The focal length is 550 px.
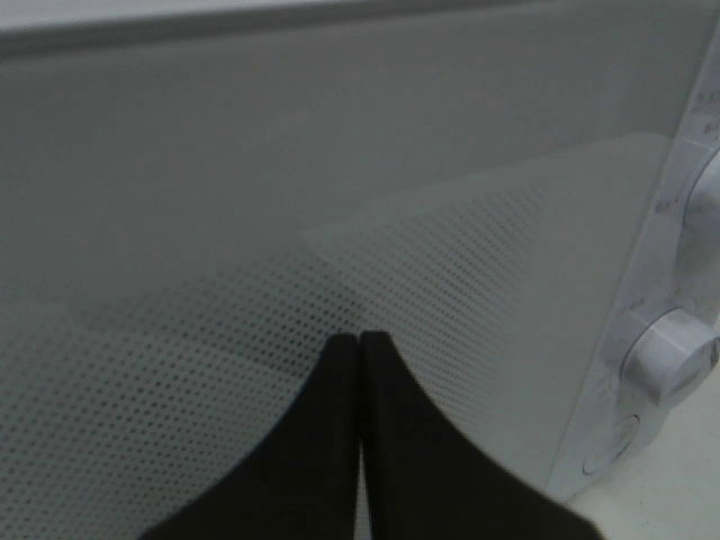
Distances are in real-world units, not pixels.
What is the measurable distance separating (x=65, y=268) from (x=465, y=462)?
0.068 meters

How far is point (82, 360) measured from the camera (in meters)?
0.098

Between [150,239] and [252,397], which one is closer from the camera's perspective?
[150,239]

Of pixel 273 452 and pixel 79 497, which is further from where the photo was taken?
pixel 79 497

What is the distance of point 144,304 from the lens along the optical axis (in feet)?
0.328

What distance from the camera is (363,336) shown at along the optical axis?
115 millimetres

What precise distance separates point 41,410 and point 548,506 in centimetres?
8.4

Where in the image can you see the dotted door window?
[450, 282]

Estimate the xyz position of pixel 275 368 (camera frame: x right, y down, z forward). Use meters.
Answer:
(-0.018, 0.027, 0.123)

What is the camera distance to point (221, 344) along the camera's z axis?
11.2 centimetres

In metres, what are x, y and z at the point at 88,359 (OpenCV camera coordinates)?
(-0.047, 0.020, 0.098)

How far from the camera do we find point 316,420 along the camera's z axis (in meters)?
0.084

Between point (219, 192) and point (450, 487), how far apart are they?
0.203 feet

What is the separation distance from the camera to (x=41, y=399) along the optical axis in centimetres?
9.7

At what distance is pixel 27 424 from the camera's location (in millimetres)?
97

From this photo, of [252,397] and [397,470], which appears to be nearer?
[397,470]

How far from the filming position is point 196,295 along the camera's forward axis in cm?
10.5

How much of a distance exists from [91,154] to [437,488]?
6.9 cm
